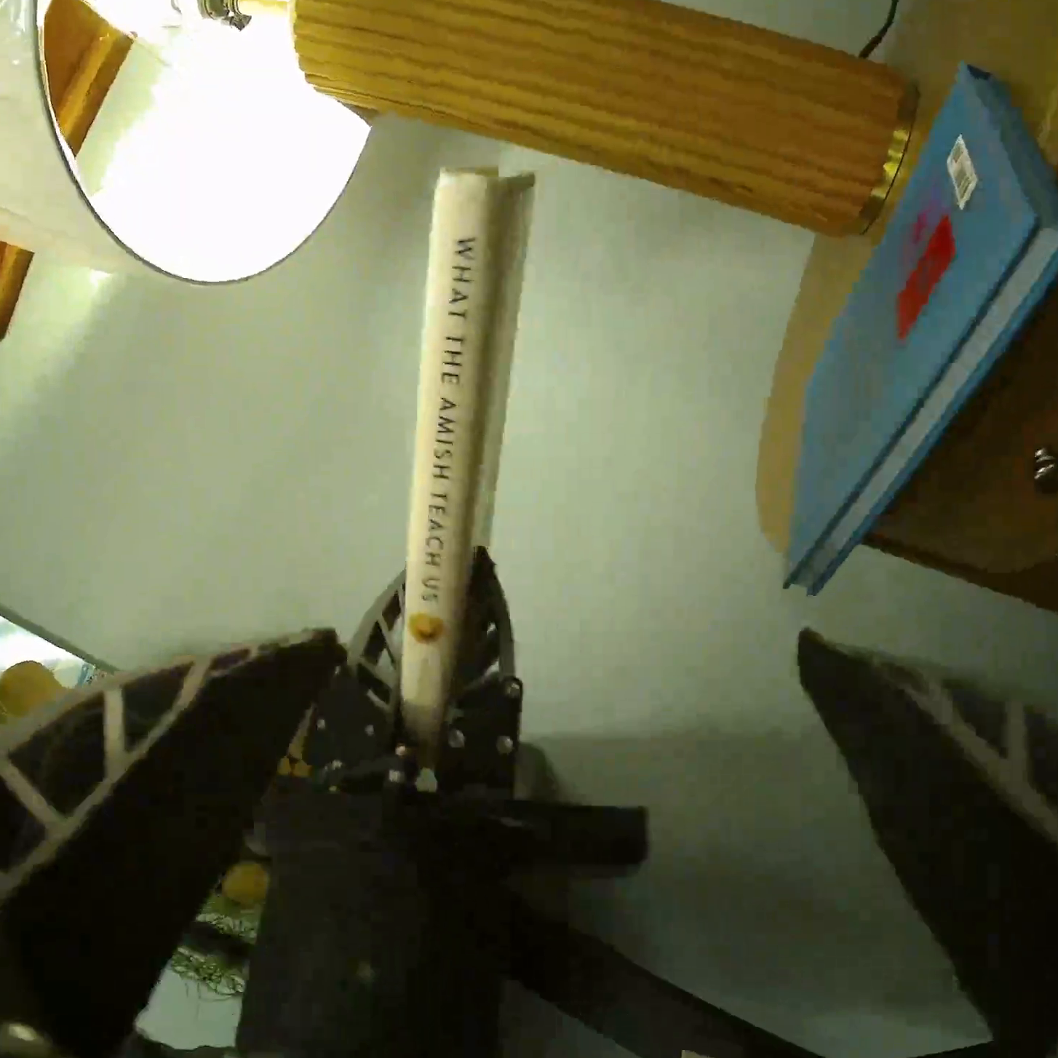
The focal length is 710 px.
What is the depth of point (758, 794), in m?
0.76
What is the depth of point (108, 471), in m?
0.85
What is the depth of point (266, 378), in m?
0.85
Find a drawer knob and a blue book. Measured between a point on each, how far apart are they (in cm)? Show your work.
Drawer knob: at (1056, 475), depth: about 30.0 cm
Blue book: at (979, 239), depth: about 23.0 cm
Difference across the image: about 11.7 cm
Depth difference = 30.0 - 23.0 = 7.0 cm
Distance = sqrt(difference across the image^2 + depth difference^2) = sqrt(11.7^2 + 7.0^2) = 13.6 cm
